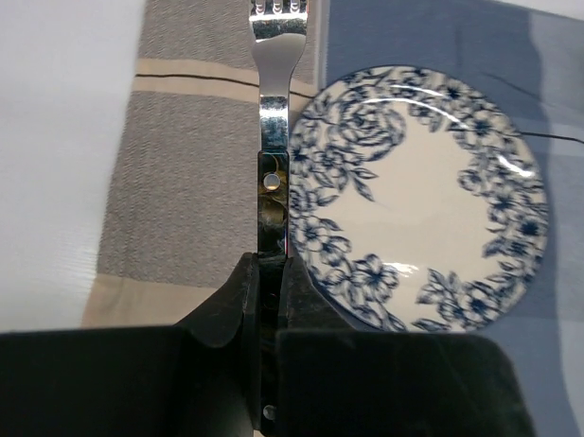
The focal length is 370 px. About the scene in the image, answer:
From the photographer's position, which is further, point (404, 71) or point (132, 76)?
point (404, 71)

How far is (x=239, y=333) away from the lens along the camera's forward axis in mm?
75

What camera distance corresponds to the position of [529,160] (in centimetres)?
30.2

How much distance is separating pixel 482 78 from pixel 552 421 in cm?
28.2

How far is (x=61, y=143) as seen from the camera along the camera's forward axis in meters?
0.264

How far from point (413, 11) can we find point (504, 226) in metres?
0.208

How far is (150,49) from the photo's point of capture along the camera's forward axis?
290mm

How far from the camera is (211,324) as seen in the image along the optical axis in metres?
0.081

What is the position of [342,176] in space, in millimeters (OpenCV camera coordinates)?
(39, -32, 286)

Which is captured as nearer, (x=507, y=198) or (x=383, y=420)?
(x=383, y=420)

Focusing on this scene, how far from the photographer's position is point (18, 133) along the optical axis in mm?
261

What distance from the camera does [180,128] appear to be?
27.8 cm

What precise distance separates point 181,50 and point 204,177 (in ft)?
0.355

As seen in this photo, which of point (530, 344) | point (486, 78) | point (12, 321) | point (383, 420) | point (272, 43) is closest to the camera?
point (383, 420)

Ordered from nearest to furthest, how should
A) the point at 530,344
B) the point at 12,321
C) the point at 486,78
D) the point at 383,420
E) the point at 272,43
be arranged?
the point at 383,420 → the point at 272,43 → the point at 12,321 → the point at 530,344 → the point at 486,78

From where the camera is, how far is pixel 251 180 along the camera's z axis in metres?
0.276

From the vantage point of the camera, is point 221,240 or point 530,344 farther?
point 530,344

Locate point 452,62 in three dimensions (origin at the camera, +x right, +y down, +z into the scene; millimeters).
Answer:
(143, -138, 328)

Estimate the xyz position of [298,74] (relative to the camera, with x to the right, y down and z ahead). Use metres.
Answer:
(0.005, -0.118, 0.303)

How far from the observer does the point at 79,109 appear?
27.2cm

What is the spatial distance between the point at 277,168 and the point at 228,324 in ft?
0.243

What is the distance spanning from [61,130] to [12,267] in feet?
0.332

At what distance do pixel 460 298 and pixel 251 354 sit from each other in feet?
0.779
